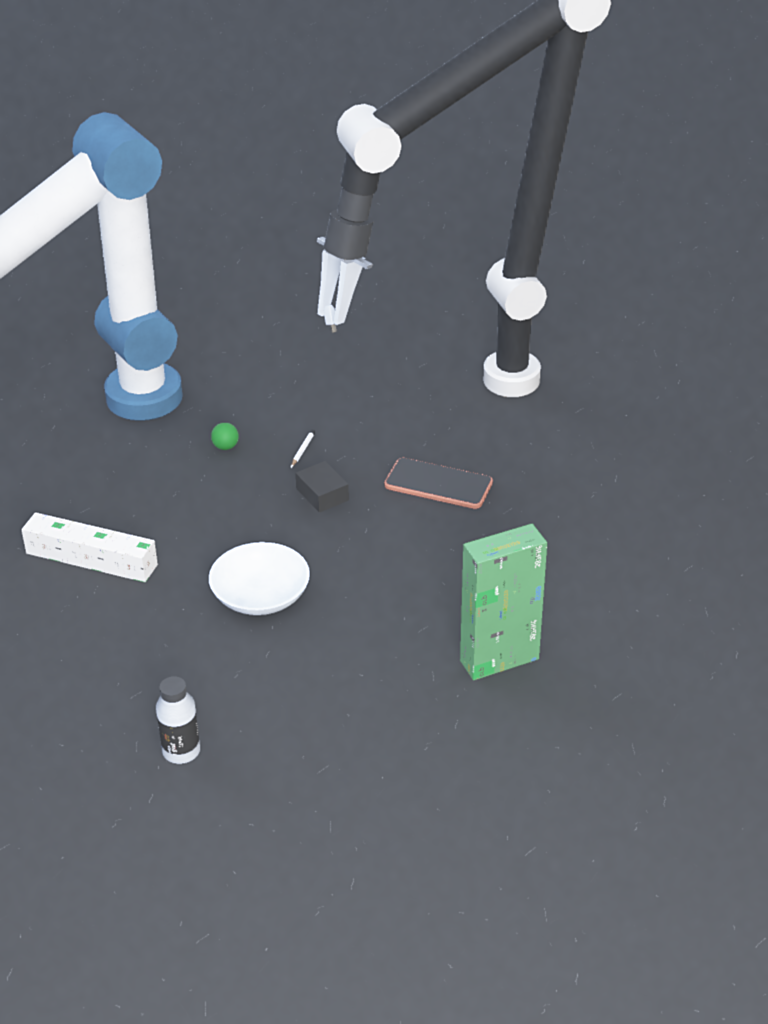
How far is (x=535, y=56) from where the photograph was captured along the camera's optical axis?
3.410 meters

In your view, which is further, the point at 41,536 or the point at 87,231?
the point at 87,231

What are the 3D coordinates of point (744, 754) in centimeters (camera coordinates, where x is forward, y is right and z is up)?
(192.0, 42.8, -28.8)

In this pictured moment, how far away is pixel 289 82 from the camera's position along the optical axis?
3327 mm

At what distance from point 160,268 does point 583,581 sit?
1.032 meters

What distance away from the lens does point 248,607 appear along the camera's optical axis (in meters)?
2.118

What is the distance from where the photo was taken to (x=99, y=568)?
217.8cm

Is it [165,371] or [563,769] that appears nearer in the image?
[563,769]

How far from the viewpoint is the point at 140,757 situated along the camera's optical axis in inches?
75.87

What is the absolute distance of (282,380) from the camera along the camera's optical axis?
2517 millimetres

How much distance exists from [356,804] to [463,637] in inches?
10.40

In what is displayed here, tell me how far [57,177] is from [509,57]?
2.076 ft

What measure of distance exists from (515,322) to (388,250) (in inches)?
18.88

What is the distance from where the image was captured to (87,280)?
2.748 metres

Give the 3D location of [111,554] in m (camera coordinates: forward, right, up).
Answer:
(2.152, -0.363, -0.057)

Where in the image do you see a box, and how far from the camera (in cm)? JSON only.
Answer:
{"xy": [90, 547], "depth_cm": 215.7}

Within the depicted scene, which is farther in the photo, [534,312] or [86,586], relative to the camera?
[534,312]

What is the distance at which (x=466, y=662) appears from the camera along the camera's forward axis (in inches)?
79.66
